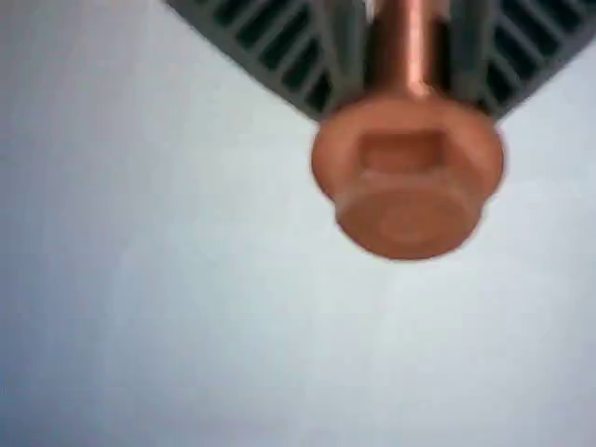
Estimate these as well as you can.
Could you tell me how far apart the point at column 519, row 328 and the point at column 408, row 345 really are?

About 6.1 centimeters.

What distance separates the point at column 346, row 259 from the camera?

About 22.8 centimeters.

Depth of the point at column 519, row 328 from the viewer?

About 23.5 centimeters.

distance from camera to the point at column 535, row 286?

About 22.9 centimeters.

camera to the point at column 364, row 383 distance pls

About 24.4 centimeters.

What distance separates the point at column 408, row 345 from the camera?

About 23.9 centimeters.

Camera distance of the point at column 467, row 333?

About 23.6 centimeters.

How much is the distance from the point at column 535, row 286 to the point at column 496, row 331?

About 3.2 centimeters.

